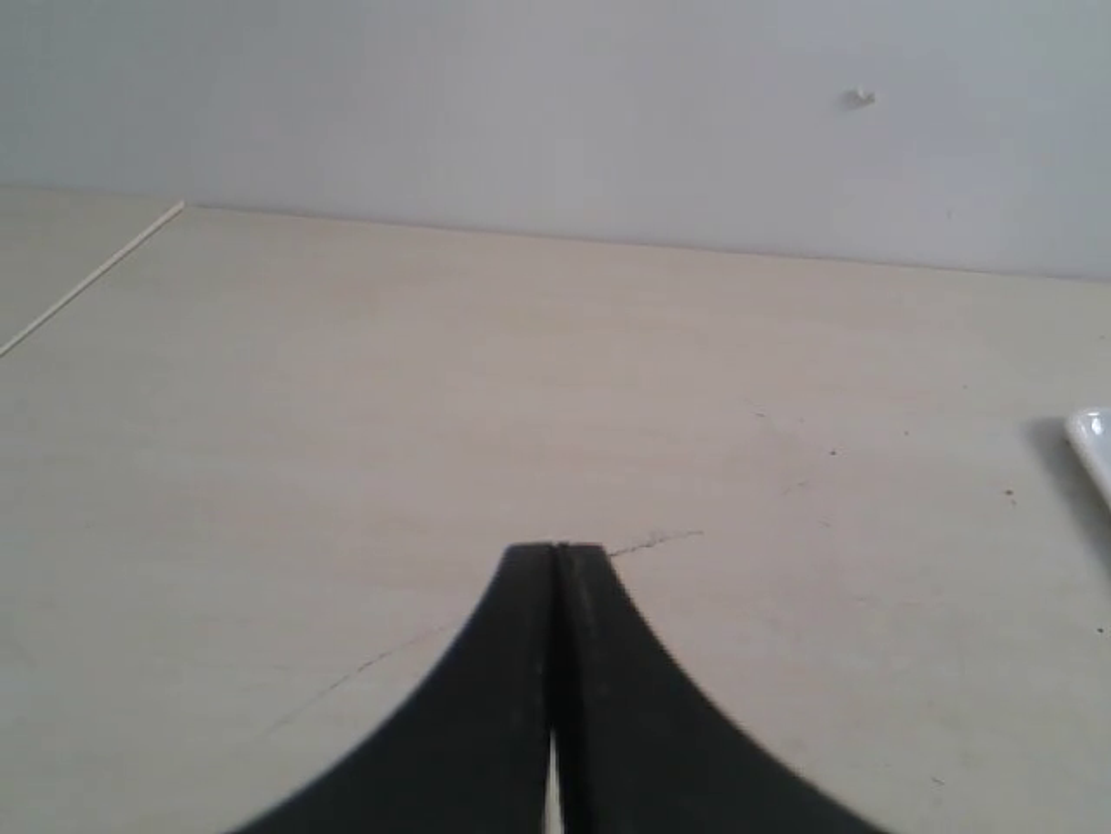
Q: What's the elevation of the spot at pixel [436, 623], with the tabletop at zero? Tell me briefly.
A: It's 0 centimetres up.
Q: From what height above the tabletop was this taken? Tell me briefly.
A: The camera is at 27 centimetres.
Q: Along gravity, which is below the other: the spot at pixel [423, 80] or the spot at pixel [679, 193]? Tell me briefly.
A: The spot at pixel [679, 193] is lower.
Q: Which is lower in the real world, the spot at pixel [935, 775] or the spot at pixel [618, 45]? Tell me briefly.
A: The spot at pixel [935, 775] is lower.
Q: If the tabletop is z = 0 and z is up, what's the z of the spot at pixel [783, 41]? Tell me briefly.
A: Its height is 15 centimetres.
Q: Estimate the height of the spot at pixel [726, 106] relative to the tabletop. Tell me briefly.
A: Its height is 10 centimetres.
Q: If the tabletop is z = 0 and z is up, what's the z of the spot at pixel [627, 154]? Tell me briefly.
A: It's 6 centimetres up.
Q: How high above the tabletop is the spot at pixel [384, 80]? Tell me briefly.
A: Its height is 11 centimetres.
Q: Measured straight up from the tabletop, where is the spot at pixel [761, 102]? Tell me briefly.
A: It's 10 centimetres up.
